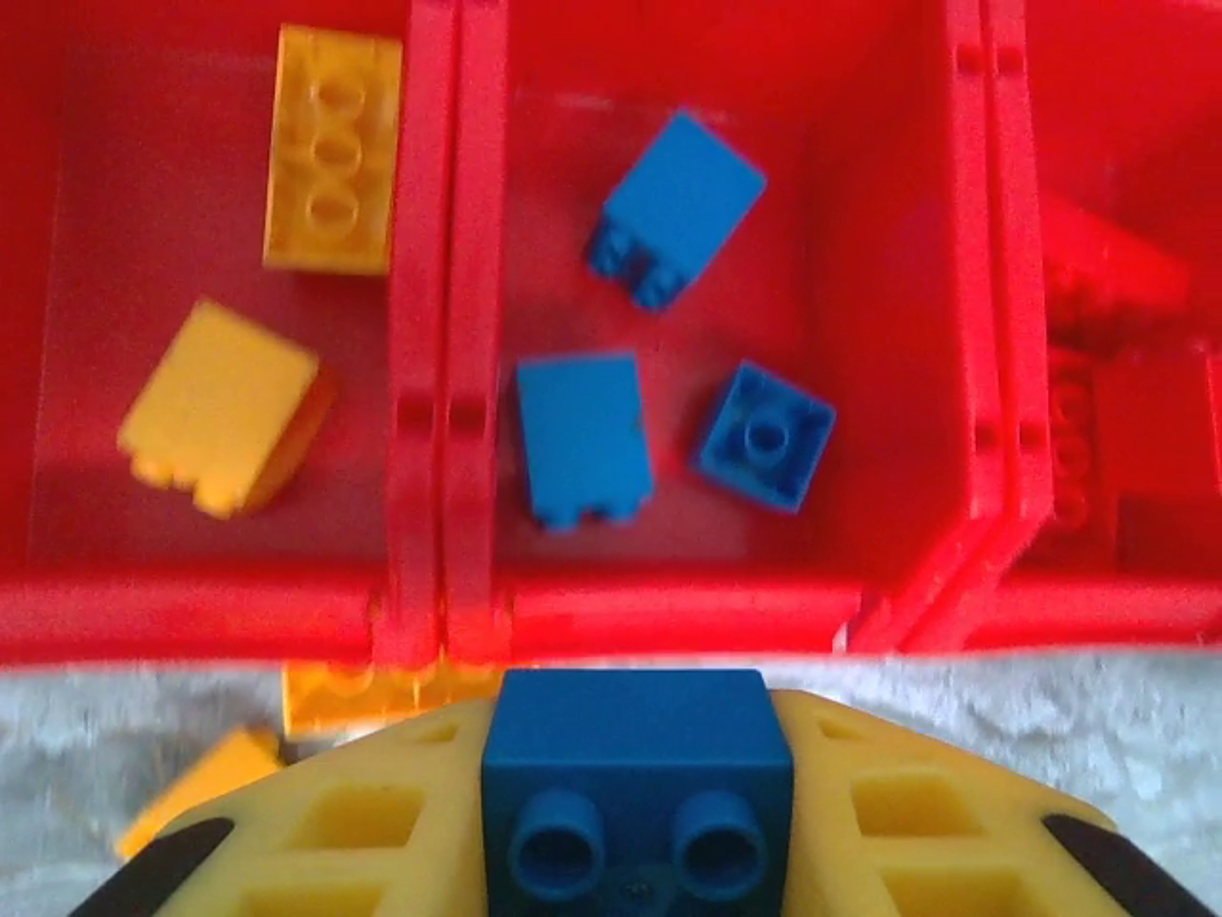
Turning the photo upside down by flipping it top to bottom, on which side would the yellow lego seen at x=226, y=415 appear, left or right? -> left
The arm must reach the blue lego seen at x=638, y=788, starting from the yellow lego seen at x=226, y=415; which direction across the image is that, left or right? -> right
